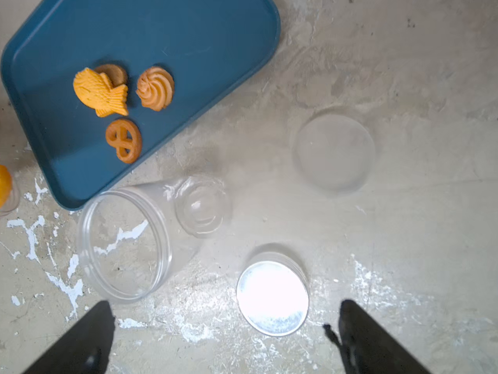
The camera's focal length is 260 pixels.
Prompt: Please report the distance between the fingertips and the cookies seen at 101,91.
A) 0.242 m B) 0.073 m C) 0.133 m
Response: A) 0.242 m

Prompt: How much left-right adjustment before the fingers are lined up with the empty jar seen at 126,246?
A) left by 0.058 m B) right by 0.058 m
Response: A) left by 0.058 m

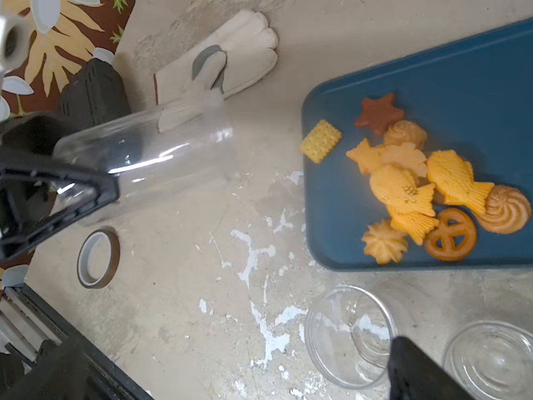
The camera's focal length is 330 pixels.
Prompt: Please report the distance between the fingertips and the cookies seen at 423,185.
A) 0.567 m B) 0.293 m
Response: B) 0.293 m

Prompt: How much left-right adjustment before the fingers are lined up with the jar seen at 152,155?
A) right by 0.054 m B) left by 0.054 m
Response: B) left by 0.054 m

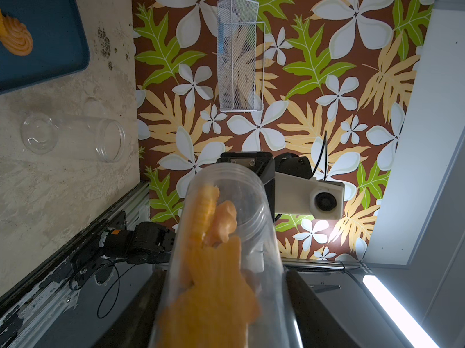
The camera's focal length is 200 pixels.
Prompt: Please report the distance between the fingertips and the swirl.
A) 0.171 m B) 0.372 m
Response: B) 0.372 m

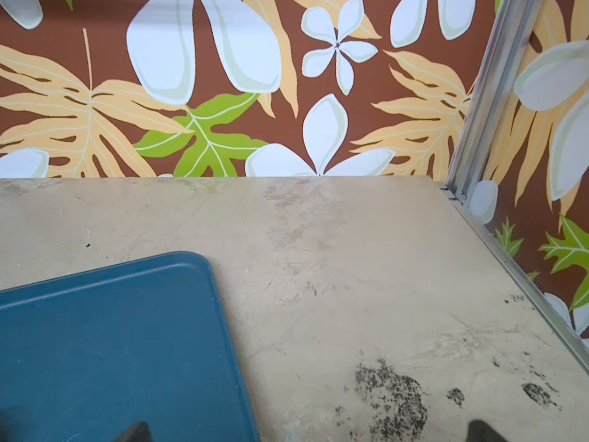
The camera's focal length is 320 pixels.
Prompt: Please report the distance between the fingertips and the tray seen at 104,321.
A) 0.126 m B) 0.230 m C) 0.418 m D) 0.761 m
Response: B) 0.230 m

